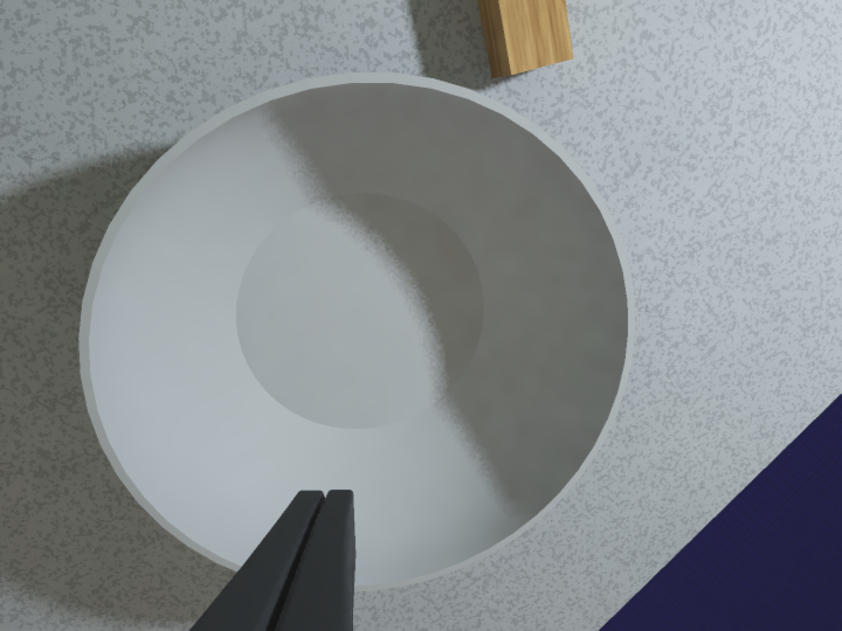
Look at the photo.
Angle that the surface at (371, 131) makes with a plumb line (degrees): 43 degrees
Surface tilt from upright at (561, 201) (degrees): 22 degrees
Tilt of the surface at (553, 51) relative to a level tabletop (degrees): 0 degrees
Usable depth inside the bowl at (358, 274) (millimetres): 57mm
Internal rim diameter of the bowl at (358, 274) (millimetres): 195mm
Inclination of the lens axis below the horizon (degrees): 69 degrees
